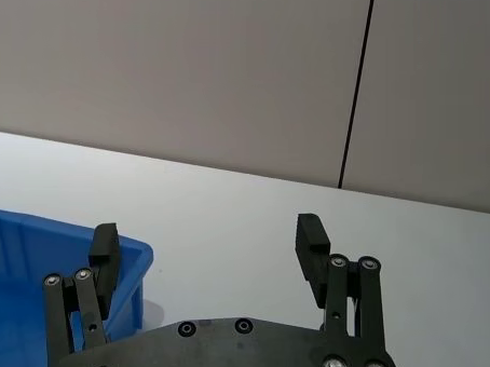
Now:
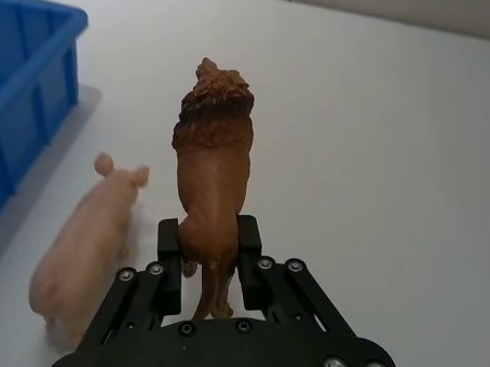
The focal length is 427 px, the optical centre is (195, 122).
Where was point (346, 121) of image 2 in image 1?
[406, 341]
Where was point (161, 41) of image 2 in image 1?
[218, 246]
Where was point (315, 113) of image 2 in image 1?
hidden
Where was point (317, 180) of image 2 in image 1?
out of view
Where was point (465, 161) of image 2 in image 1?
out of view
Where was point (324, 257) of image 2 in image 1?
out of view
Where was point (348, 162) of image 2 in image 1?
out of view
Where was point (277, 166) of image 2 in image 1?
out of view
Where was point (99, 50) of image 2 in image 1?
[162, 259]
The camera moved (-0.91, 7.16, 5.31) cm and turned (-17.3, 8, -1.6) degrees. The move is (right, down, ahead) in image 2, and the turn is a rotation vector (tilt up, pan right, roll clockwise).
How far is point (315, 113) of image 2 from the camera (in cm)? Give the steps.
In image 1: hidden, so can't triangulate
Depth ≈ 35.7 cm
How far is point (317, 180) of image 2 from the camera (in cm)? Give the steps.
In image 1: out of view, so can't triangulate
Depth ≈ 29.8 cm
